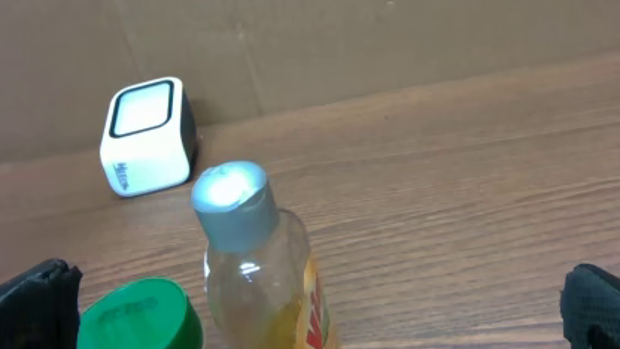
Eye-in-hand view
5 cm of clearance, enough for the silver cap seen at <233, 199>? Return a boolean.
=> true
